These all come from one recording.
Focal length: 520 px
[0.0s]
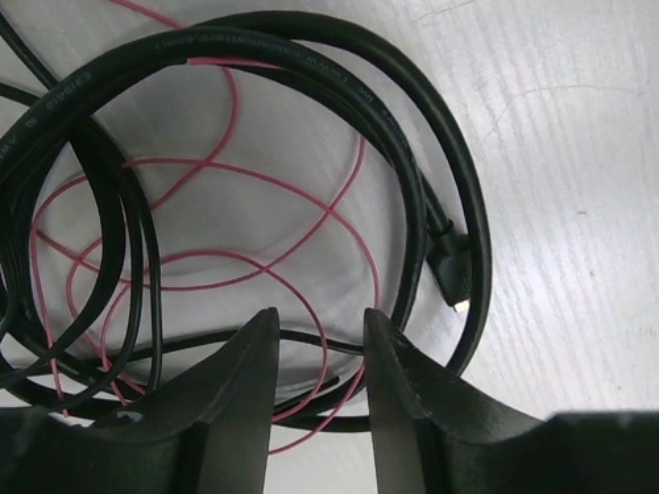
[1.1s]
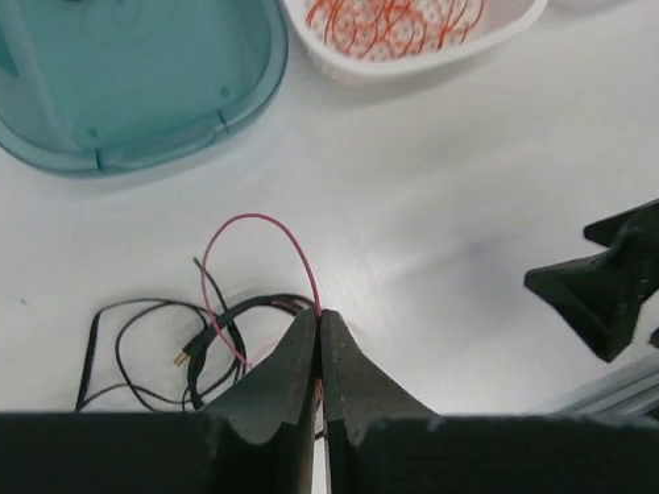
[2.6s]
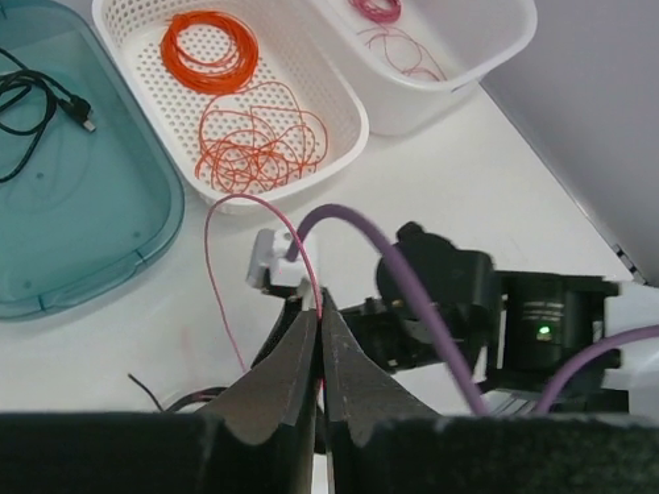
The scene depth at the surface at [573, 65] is 75.6 centimetres.
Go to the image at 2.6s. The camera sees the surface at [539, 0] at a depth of 75.2 centimetres.
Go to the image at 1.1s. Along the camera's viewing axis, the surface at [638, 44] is 55.5 centimetres out.
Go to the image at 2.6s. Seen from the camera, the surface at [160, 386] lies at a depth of 55.3 centimetres.
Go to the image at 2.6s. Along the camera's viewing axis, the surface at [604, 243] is 76.2 centimetres out.
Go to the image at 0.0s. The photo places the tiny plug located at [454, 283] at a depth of 15.4 centimetres.
